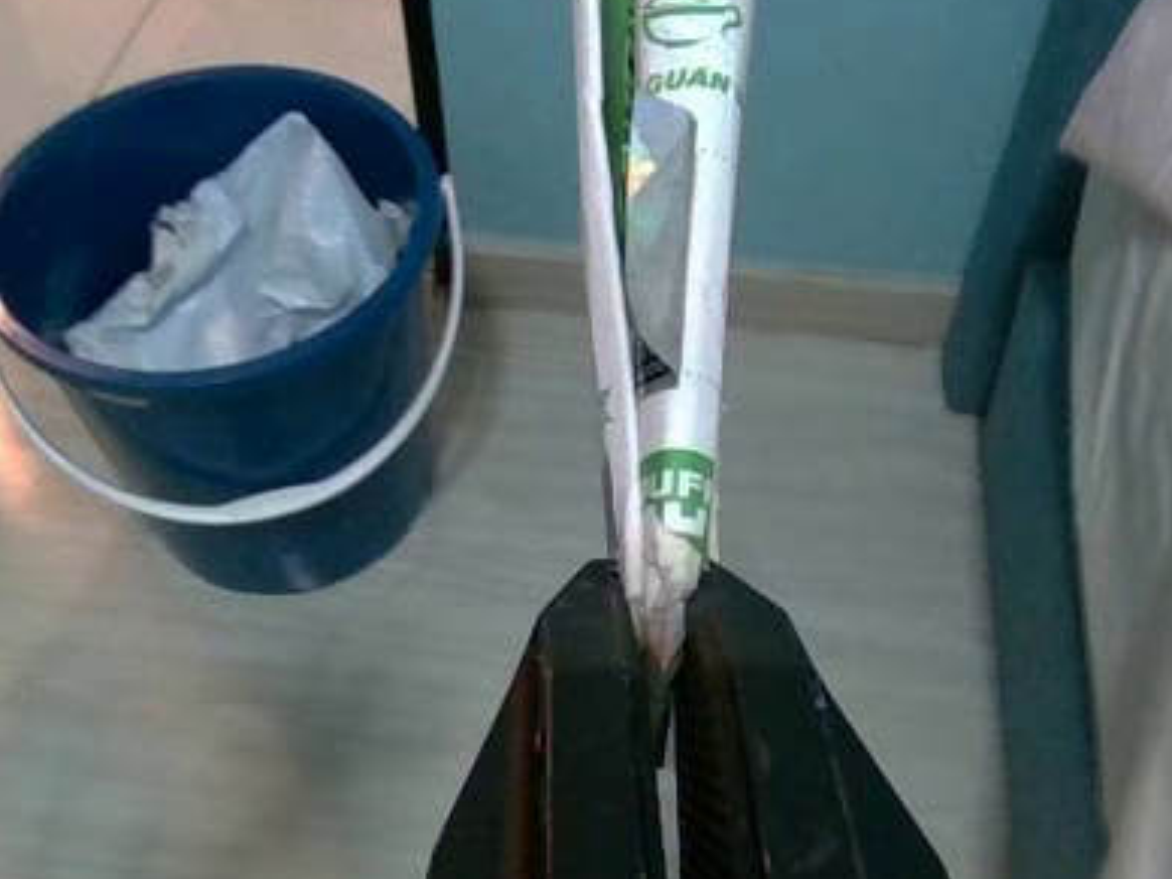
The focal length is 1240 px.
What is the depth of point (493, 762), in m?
0.08
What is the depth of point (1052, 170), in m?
0.81
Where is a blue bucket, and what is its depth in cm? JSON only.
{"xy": [282, 463], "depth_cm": 79.1}
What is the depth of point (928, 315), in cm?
102.4
